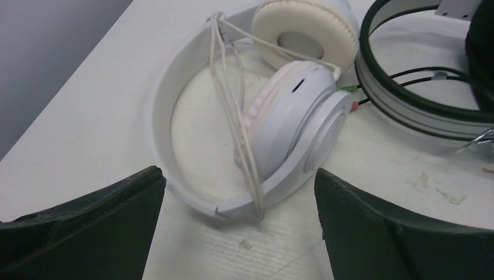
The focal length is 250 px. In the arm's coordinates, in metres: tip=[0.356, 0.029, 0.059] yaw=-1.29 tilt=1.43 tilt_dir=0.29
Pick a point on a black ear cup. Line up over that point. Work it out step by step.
Black ear cup: pixel (479, 42)
Where the gripper would land: (236, 171)
Offset right in the picture ≈ 0.206 m
Offset up in the picture ≈ 0.126 m
Picture right, in the arm's axes = (cos(yaw), sin(yaw)) = (cos(-1.29), sin(-1.29)) = (0.277, -0.961)
Picture up, in the arm's axes = (-sin(yaw), cos(yaw)) = (0.961, 0.277)
Move = offset right · picture right + offset up · picture up = 0.206 · (0.277, -0.961) + 0.126 · (0.961, 0.277) = (0.178, -0.163) m
New position = tip + move = (0.356, 0.029) + (0.178, -0.163) = (0.534, -0.134) m
Distance to move = √(0.178² + (-0.163)²) = 0.241 m
Already lined up (within 0.02 m)? 0.241 ≥ 0.02, so no
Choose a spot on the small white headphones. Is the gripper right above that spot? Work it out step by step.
Small white headphones: pixel (293, 119)
Where the gripper would land: (236, 171)
Offset right in the picture ≈ 0.032 m
Offset up in the picture ≈ 0.018 m
Picture right, in the arm's axes = (cos(yaw), sin(yaw)) = (cos(-1.29), sin(-1.29)) = (0.277, -0.961)
Picture up, in the arm's axes = (-sin(yaw), cos(yaw)) = (0.961, 0.277)
Move = offset right · picture right + offset up · picture up = 0.032 · (0.277, -0.961) + 0.018 · (0.961, 0.277) = (0.026, -0.026) m
New position = tip + move = (0.356, 0.029) + (0.026, -0.026) = (0.382, 0.003) m
Distance to move = √(0.026² + (-0.026)²) = 0.037 m
Lined up (within 0.02 m)? 0.037 ≥ 0.02, so no
